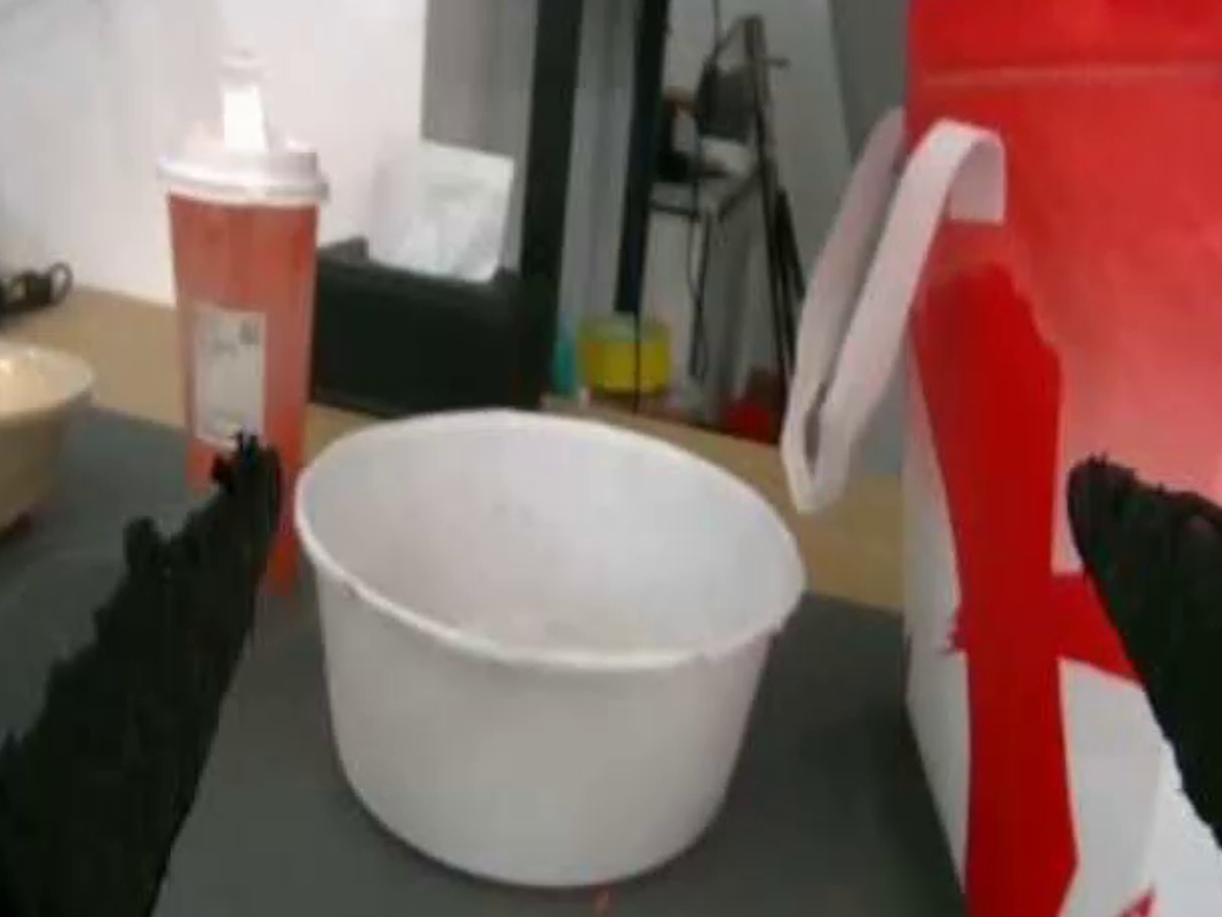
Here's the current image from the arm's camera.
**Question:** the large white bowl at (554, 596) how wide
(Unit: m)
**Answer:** approx. 0.184 meters

